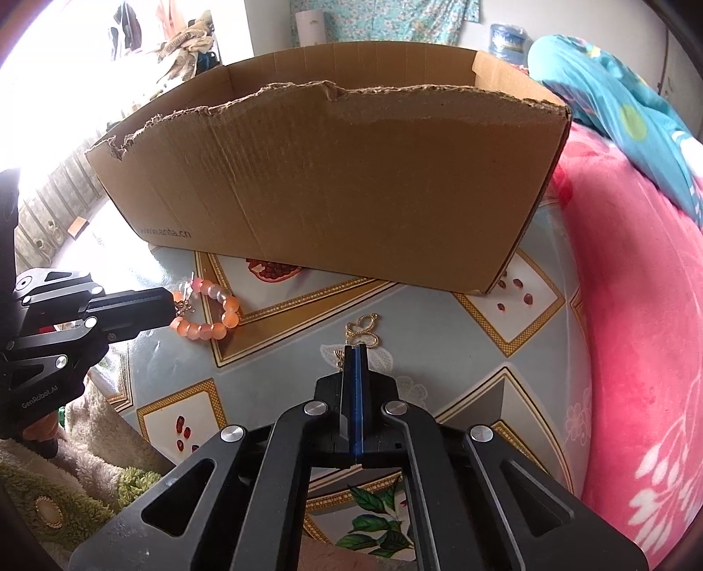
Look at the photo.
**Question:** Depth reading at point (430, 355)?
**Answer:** 5.2 inches

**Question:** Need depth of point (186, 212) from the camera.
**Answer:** 5.7 inches

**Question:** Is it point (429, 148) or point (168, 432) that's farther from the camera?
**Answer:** point (168, 432)

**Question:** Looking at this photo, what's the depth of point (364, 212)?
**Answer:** 4.6 inches

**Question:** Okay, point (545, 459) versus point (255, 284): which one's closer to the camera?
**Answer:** point (545, 459)

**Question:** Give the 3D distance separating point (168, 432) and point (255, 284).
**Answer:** 4.2 inches

